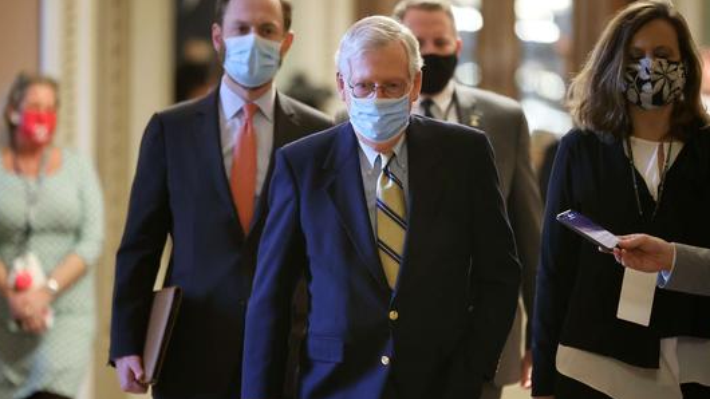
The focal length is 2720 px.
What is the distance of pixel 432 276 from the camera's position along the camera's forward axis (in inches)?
252

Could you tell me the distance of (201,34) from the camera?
56.6ft

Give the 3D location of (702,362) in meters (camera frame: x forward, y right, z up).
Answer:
(6.61, 0.85, -0.40)

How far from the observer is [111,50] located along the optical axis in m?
14.3

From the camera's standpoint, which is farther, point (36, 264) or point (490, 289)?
point (36, 264)

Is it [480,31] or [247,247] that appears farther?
[480,31]

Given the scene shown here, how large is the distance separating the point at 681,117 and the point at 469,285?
729 millimetres

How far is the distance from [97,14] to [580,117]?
22.2 feet

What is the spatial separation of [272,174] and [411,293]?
1172mm

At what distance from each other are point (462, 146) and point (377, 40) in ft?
1.40

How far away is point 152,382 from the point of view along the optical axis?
763cm

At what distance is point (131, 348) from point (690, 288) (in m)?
1.95

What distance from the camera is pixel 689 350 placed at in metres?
6.63

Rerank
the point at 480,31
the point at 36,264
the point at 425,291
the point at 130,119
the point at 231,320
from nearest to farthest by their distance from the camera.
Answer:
the point at 425,291, the point at 231,320, the point at 36,264, the point at 130,119, the point at 480,31

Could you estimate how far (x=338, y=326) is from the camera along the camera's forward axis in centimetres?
640

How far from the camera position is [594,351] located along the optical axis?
6.68m

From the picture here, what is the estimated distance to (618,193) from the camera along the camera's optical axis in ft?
22.2

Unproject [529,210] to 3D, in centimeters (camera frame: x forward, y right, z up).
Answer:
(863, 55, -4)

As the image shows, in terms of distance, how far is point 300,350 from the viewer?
6.70 metres

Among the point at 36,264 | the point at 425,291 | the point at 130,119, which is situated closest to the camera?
the point at 425,291

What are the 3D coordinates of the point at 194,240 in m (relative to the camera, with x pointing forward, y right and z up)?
(7.61, -0.45, -0.11)

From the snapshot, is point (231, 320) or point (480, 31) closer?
point (231, 320)

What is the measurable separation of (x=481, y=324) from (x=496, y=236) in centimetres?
22
